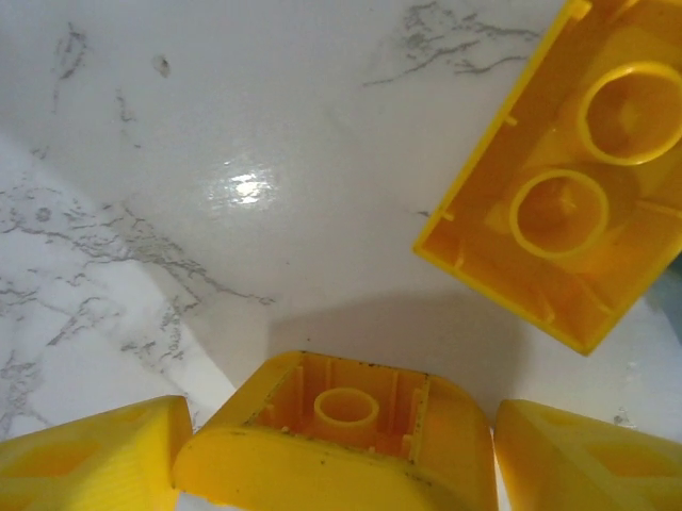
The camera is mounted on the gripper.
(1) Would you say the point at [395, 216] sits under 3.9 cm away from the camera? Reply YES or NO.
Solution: NO
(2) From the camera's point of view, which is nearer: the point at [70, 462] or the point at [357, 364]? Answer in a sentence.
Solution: The point at [70, 462] is in front.
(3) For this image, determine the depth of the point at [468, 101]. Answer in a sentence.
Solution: It's 8.1 cm away.
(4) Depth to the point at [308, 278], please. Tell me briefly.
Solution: 9.9 cm from the camera.
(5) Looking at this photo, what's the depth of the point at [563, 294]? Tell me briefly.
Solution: Close to 6.4 cm.
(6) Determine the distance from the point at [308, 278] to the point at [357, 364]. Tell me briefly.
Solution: About 2.3 cm apart.
